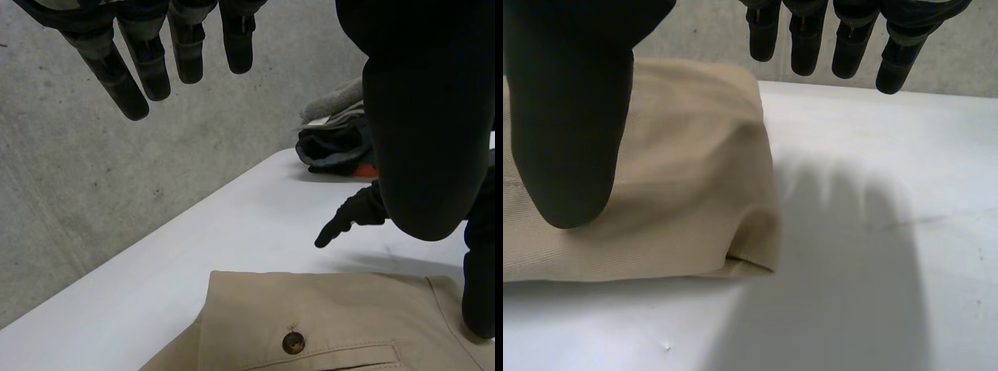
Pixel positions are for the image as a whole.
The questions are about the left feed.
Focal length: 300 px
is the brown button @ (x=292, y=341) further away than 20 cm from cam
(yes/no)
Yes.

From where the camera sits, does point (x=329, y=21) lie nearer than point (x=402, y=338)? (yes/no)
No.

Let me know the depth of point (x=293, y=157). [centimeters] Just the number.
85

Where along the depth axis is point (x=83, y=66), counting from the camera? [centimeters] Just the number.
58

